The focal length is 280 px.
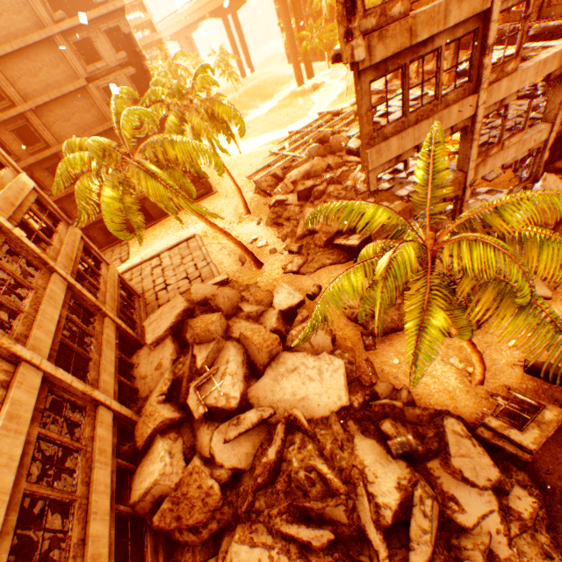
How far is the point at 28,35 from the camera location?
65.0 ft

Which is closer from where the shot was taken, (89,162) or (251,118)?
(89,162)

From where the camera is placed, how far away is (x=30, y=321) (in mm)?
9125

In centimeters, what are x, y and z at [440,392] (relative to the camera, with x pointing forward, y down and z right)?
(1053, 420, 597)

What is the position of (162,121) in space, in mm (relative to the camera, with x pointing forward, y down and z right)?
(33781, -19160, -14304)

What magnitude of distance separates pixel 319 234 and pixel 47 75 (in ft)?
78.5

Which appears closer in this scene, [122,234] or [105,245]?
[122,234]

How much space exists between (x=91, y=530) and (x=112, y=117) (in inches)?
639

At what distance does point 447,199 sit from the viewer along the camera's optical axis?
12.7 metres

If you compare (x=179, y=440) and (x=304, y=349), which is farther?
(x=304, y=349)

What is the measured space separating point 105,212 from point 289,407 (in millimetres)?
11907

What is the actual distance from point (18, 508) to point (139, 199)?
88.1 feet

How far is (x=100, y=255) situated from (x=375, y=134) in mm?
16174

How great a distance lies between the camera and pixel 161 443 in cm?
952

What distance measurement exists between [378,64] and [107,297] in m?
15.5

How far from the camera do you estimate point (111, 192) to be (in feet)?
42.8

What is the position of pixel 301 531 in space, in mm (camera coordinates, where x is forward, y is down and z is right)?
(7820, 6977, 574)

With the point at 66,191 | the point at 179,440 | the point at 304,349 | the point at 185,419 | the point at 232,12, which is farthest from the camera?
the point at 232,12

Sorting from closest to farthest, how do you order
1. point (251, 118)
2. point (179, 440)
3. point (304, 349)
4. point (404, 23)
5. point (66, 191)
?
point (404, 23) → point (179, 440) → point (304, 349) → point (66, 191) → point (251, 118)

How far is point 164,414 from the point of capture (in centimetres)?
1048

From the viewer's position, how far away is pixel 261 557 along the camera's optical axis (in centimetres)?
767

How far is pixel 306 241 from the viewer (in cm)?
1822

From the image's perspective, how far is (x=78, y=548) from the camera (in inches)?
266
